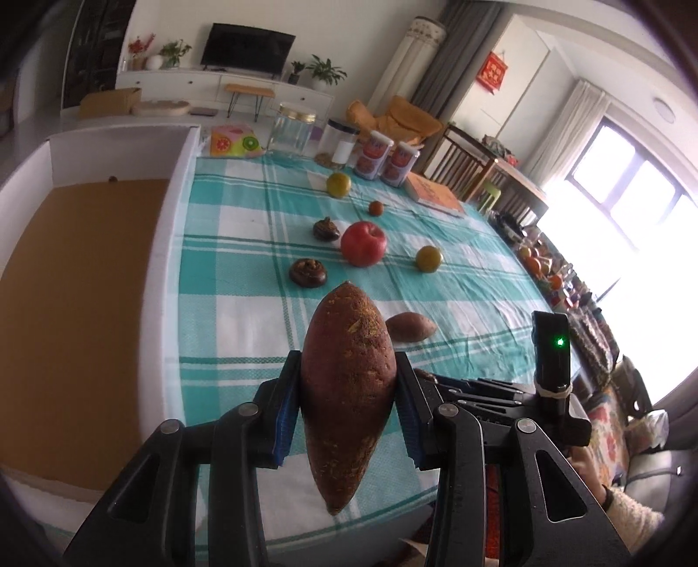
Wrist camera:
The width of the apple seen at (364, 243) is 2.5 in.
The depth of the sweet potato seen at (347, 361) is 3.8 in.
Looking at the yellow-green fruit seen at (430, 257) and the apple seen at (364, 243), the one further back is the yellow-green fruit.
